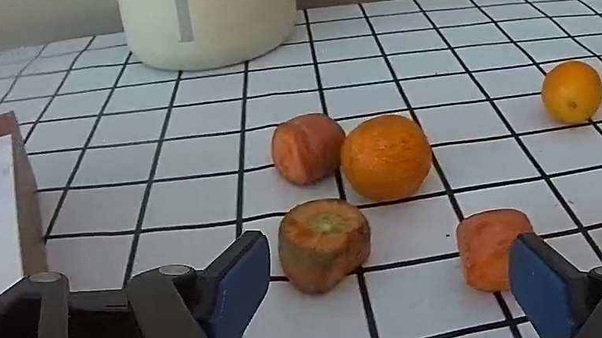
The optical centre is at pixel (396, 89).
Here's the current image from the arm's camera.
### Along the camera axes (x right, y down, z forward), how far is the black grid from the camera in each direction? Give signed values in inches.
(-4.8, 1.4, 11.2)

